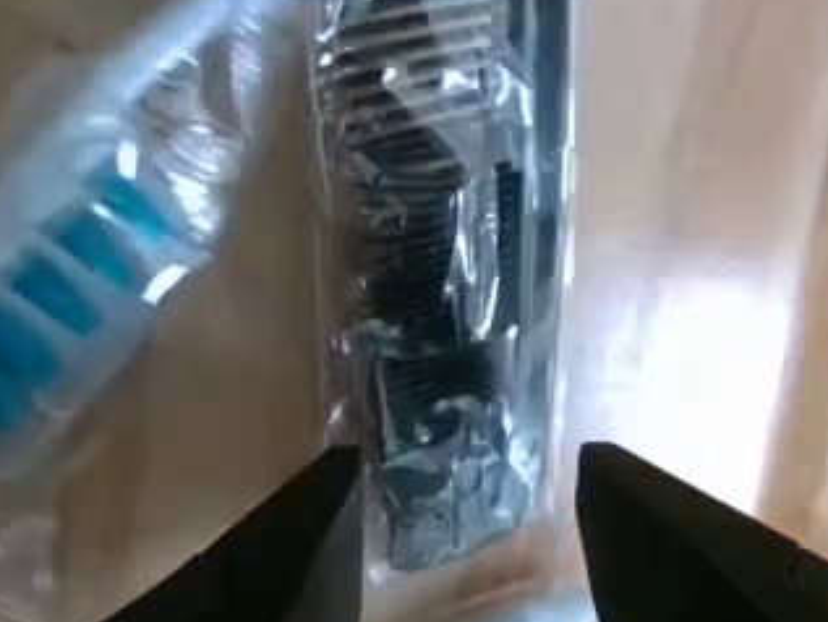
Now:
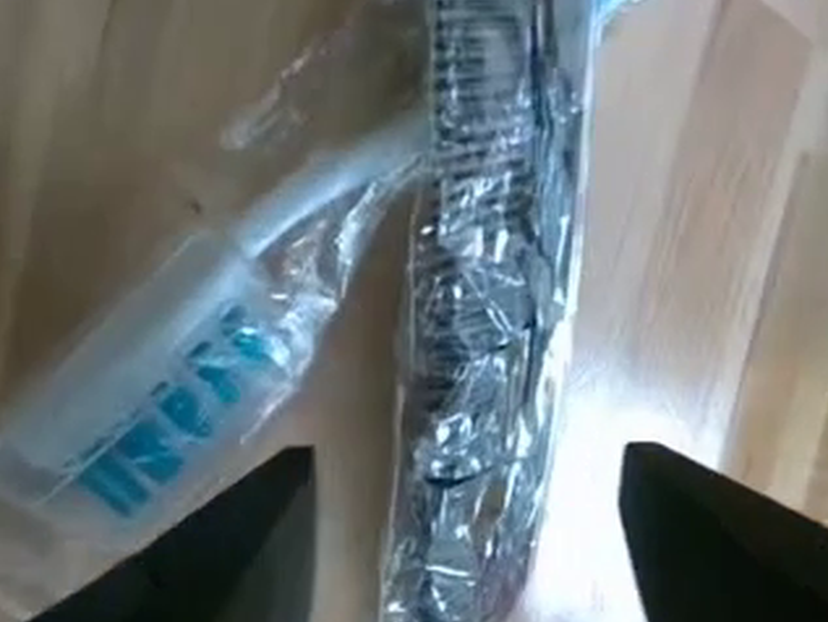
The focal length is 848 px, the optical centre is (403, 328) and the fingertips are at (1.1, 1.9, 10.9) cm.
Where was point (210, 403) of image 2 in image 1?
[83, 280]
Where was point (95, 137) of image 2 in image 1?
out of view
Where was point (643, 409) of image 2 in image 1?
[688, 272]
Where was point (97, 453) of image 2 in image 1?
out of view
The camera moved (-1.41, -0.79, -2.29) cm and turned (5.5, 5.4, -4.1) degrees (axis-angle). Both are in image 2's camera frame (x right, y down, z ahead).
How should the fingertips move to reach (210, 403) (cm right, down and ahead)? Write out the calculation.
Same point in image 1: (83, 280)
Lens distortion: small
Without the rotation = (83, 280) rotated by (-5.5, -5.4, 4.1) degrees = (-10, 335)
Parallax in x = -10 - 210 = -220 px
Pixels from centre = -10 - 403 = -413 px
Depth = (focal length · move right - pixels from centre · move ahead) / parallax = (848 · (-1.41) - (-413) · (-2.29)) / (-220) = (-1195.68 - 945.77) / (-220) = -2141.45 / (-220) = 9.7 cm
Right of the camera = (x - centre x) · depth / focal length = (210 - 403) · 9.7 / 848 = -2.2 cm
Down from the camera = (y - centre y) · depth / focal length = (403 - 328) · 9.7 / 848 = 0.9 cm
Offset = (right, down, depth) - fingertips = (-2.2, 0.9, 9.7) - (1.1, 1.9, 10.9) = (-3.3, -1.0, -1.2) cm
Is that point where the fingertips would close? maybe
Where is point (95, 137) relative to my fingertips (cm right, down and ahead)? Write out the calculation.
Same point in image 1: out of view, so can't triangulate
Depth ≈ 9.7 cm
Right of the camera = (x - centre x) · depth / focal length = (95 - 403) · 9.7 / 848 = -3.5 cm
Down from the camera = (y - centre y) · depth / focal length = (137 - 328) · 9.7 / 848 = -2.2 cm
Offset = (right, down, depth) - fingertips = (-3.5, -2.2, 9.7) - (1.1, 1.9, 10.9) = (-4.6, -4.1, -1.2) cm
Is that point where the fingertips would close? no
